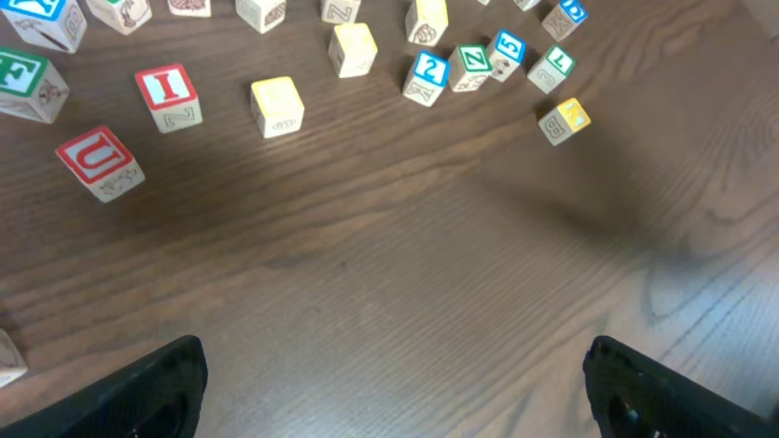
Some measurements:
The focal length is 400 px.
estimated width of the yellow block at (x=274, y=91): 2.9 centimeters
